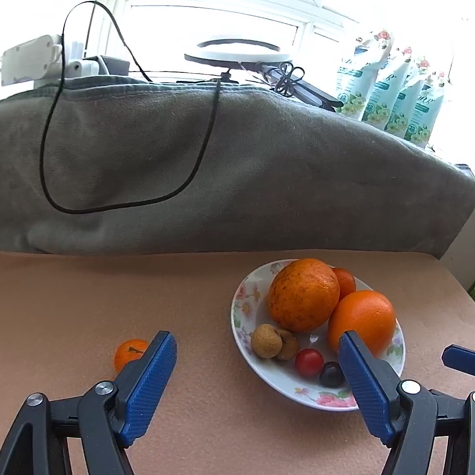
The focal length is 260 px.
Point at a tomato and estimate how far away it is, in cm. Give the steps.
Pixel: (309, 361)
Edges: (296, 369), (322, 356)
Size in pixels = sqrt((322 - 296)**2 + (369 - 356)**2) = 29 px
Real size ~ 2.5 cm
Depth = focal length * real size / size in pixels = 260 * 2.5 / 29 = 22.4 cm
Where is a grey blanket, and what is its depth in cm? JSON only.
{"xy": [289, 174], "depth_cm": 24.9}
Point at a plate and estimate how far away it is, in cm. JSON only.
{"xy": [249, 303], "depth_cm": 24.6}
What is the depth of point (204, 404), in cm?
18.4
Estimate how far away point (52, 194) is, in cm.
20.0
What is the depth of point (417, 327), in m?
0.30
